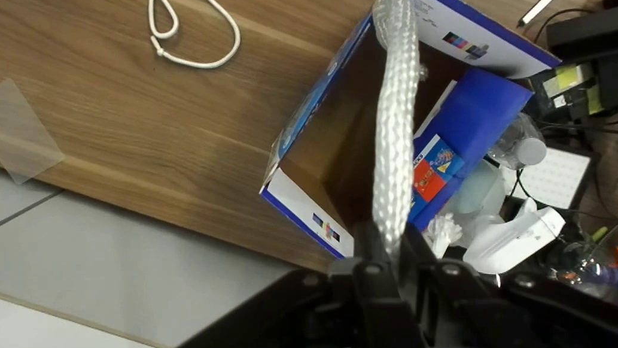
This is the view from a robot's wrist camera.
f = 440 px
### Relative to the camera, is pixel [335, 10] nearer than the open box at [476, 106]? (Y/N)
N.

### Relative to the camera, is pixel [167, 320] nearer than pixel [532, 175]? (Y/N)
Y.

### Relative to the camera, is pixel [395, 210] nearer than pixel [512, 244]? (Y/N)
Y.

### distance camera pixel [133, 33]
A rough figure will do.
Around 62 centimetres.

### Find the depth of pixel [248, 171]. A rough figure will do.
Around 67 centimetres.

### How far from the open box at [476, 106] is pixel [395, 210]? A rough figure will do.
Around 29 centimetres.

